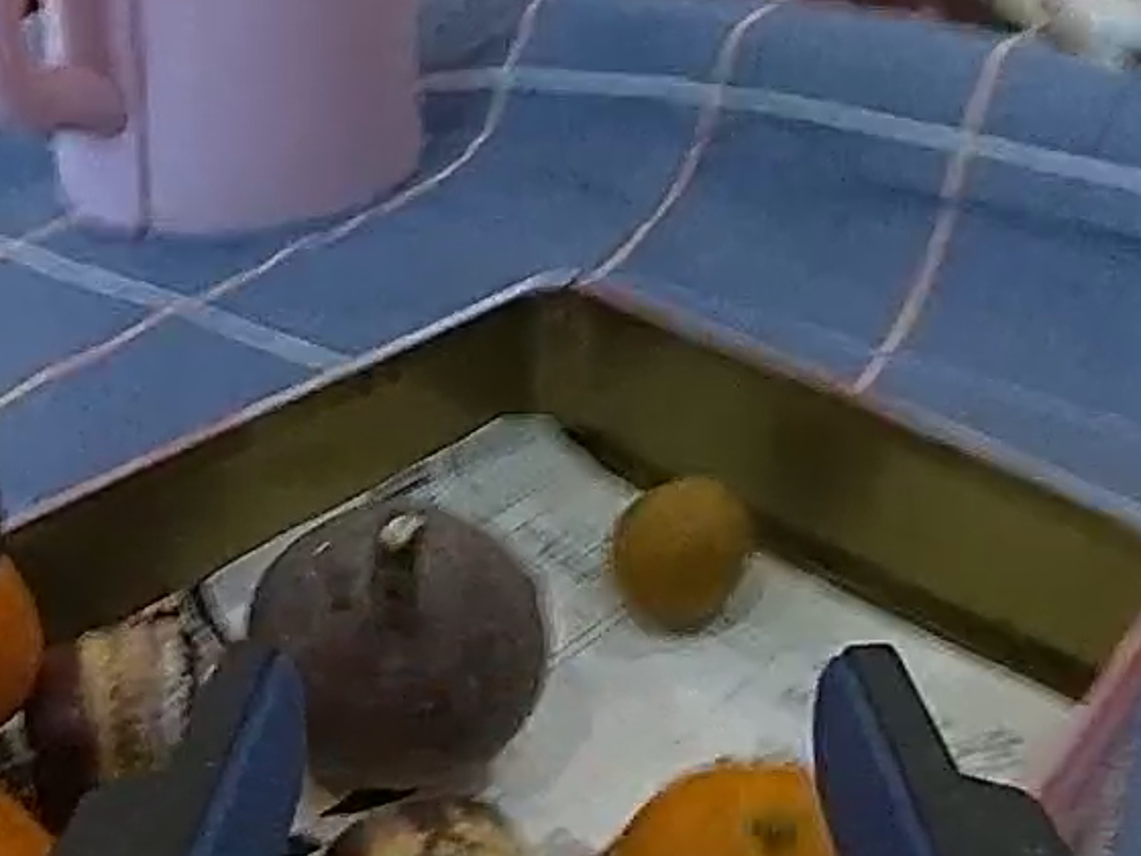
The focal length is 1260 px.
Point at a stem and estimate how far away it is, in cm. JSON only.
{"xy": [402, 535], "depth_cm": 17.7}
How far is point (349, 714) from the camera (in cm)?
18.3
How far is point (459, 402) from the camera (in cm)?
26.7
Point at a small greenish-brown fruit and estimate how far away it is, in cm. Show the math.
Pixel: (681, 551)
Edges: (641, 627), (715, 479)
Apparent span = sqrt((715 - 641)^2 + (627 - 479)^2) = 165 px
Actual span ≈ 3.1 cm
Depth = focal length * actual span / apparent span = 1260 * 3.1 / 165 = 23.7 cm
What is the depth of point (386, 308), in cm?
35.8
